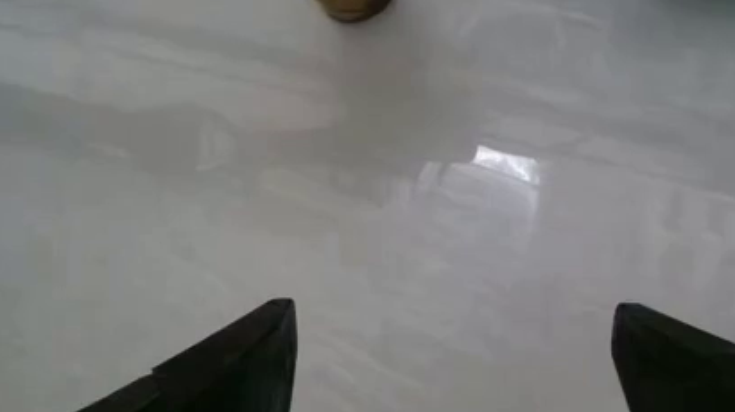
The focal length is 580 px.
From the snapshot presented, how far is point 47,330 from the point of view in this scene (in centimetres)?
36.6

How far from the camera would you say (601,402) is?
0.273 metres

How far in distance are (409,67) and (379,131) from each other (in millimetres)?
41

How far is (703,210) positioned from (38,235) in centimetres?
39.0

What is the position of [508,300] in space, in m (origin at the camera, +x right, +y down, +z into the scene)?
(0.073, 0.049, 0.293)

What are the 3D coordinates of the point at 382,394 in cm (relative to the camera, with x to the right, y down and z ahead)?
(0.8, 10.1, 30.3)

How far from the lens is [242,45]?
1.185 ft

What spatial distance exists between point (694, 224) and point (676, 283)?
0.031 meters

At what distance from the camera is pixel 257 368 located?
0.272 ft

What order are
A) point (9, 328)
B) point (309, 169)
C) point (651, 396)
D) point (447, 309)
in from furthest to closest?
point (9, 328) > point (309, 169) > point (447, 309) > point (651, 396)

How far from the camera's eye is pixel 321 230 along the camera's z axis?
32.7cm

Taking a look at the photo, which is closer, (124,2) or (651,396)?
(651,396)

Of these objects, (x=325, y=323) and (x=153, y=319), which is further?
(x=153, y=319)

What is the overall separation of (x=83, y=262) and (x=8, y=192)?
7.7cm

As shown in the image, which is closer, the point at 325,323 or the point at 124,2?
the point at 325,323

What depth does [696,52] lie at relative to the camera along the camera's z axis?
288mm

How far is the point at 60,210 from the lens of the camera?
0.377 meters

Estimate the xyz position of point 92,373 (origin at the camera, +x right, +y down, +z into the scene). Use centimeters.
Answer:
(-16.5, 10.1, 35.2)

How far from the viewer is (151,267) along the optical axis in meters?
0.353

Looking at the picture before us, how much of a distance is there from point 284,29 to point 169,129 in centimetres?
9.4

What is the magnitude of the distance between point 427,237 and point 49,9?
0.305 meters

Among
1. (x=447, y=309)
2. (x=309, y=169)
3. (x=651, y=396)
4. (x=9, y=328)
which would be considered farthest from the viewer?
(x=9, y=328)

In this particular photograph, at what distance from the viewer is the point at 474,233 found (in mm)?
304
